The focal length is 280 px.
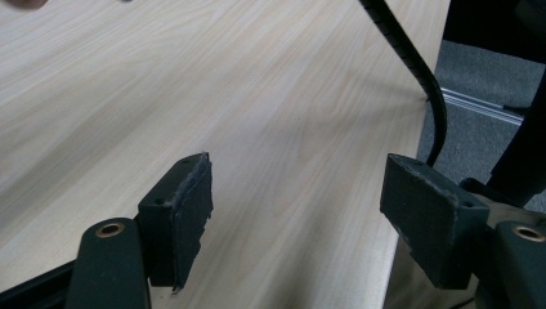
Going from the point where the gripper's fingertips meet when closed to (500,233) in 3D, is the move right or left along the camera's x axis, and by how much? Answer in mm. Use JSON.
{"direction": "right", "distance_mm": 42}

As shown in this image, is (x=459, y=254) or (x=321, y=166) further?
(x=321, y=166)

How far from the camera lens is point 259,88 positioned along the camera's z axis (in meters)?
0.23

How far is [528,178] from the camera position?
1.122ft

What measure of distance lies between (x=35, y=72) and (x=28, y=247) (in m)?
0.16

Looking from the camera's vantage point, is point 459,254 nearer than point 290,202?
Yes

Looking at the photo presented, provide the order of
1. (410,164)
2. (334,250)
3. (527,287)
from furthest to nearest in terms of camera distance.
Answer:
(334,250) → (410,164) → (527,287)

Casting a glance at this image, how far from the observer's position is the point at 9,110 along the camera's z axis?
0.21 m

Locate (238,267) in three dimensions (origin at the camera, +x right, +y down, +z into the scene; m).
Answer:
(-0.018, 0.059, 0.148)

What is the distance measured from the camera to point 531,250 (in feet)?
0.19

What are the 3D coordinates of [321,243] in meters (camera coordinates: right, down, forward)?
(0.027, 0.050, 0.157)

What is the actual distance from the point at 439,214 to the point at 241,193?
12.0cm

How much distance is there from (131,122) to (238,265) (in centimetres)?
13.2

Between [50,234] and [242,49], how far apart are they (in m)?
0.21

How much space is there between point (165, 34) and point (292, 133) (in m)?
0.18

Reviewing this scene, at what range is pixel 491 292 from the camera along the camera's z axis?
62 millimetres

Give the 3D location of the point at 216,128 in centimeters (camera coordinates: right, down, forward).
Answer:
(-4.1, -2.0, 20.6)

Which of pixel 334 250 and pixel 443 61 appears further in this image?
pixel 443 61

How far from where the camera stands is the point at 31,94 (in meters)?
0.22

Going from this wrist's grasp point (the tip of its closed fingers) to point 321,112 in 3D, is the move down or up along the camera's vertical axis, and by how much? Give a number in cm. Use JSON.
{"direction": "up", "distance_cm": 4.0}

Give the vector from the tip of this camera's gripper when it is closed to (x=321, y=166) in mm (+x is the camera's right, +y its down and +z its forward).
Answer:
(23, 1, 75)

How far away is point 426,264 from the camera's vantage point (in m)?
0.08

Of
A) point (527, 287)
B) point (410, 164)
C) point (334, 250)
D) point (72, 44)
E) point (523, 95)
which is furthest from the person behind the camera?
point (523, 95)

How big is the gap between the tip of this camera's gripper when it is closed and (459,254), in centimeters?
6.0

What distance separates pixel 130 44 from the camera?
0.27 m

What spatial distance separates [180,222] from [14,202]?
0.521 ft

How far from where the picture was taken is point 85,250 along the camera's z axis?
2.38 inches
